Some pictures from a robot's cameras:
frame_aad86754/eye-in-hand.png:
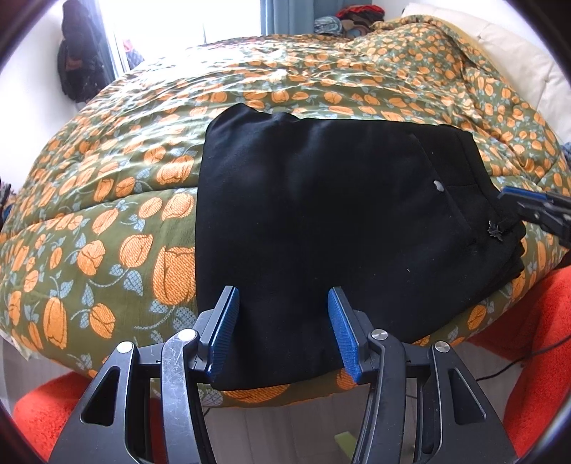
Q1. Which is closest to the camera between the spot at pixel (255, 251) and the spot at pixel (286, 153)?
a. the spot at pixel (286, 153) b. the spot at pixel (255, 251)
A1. b. the spot at pixel (255, 251)

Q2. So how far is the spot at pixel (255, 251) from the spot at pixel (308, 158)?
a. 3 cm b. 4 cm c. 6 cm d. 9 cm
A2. d. 9 cm

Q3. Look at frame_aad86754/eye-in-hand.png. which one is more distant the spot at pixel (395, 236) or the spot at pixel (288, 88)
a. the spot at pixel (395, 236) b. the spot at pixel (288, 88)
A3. b. the spot at pixel (288, 88)

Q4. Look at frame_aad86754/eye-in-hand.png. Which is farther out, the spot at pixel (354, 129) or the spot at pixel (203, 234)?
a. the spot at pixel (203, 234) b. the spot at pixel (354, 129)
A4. b. the spot at pixel (354, 129)

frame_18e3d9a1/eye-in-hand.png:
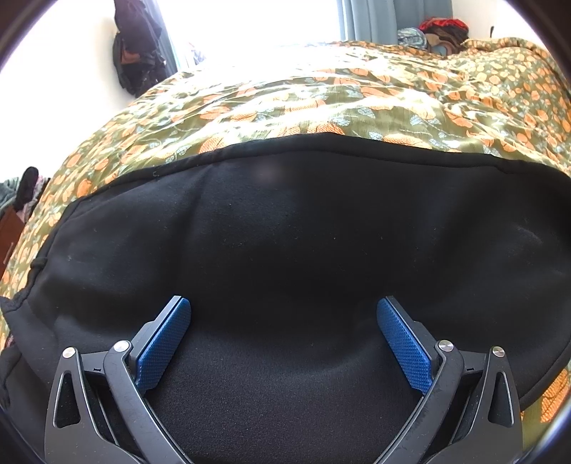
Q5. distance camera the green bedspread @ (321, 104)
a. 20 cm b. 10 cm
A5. a. 20 cm

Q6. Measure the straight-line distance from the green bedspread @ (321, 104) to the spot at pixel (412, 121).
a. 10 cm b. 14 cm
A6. a. 10 cm

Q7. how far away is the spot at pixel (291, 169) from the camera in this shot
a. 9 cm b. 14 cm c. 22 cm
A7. b. 14 cm

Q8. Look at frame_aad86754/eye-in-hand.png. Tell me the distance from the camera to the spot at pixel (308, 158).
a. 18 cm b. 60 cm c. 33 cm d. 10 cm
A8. a. 18 cm

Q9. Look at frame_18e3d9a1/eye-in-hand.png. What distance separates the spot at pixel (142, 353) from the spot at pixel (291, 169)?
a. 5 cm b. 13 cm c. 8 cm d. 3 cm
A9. b. 13 cm

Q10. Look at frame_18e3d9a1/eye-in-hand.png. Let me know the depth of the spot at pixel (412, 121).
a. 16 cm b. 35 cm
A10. a. 16 cm

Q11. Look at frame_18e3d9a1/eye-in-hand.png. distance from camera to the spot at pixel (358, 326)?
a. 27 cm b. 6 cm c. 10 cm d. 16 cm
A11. c. 10 cm

